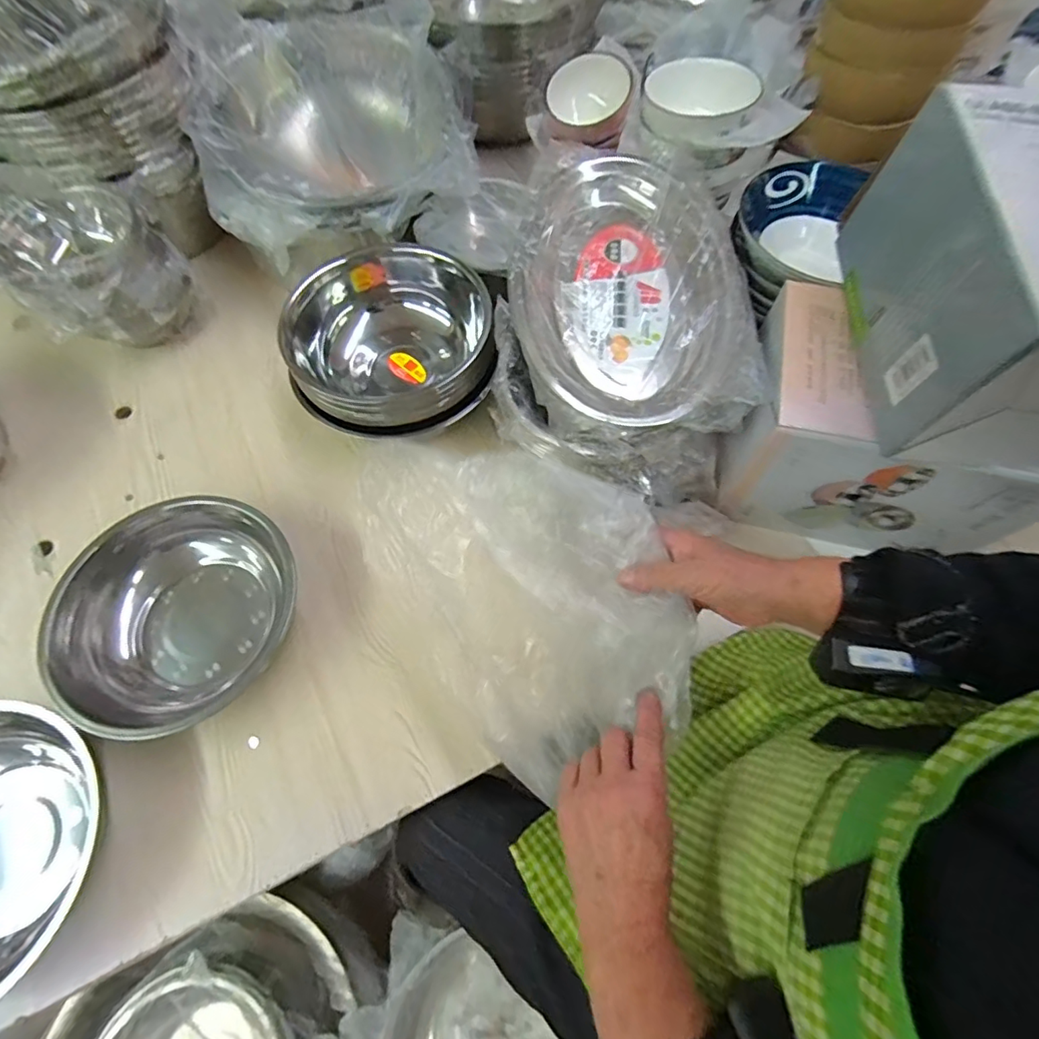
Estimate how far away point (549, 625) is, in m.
0.39
